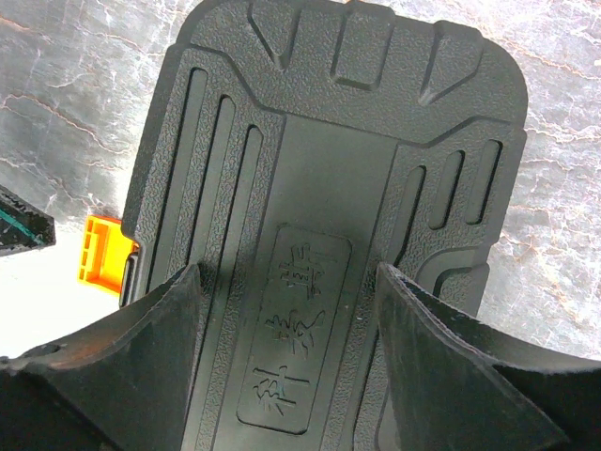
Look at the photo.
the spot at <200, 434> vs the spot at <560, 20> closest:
the spot at <200, 434>
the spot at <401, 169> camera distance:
14.5 cm
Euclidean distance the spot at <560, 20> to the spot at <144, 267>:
23.1 cm
